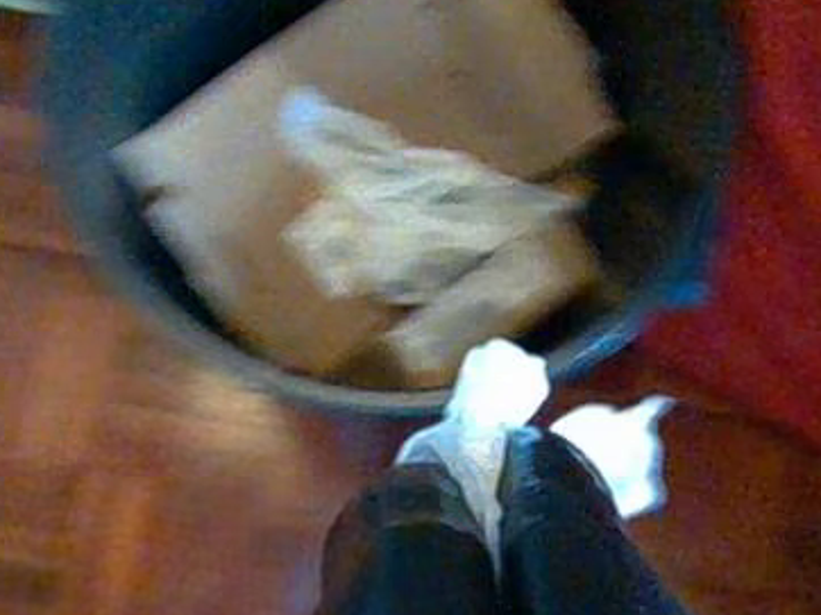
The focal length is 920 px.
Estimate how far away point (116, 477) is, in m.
0.636
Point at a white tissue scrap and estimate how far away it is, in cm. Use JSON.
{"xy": [407, 214], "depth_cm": 50.8}
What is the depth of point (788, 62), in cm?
37.7
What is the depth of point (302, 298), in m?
0.499
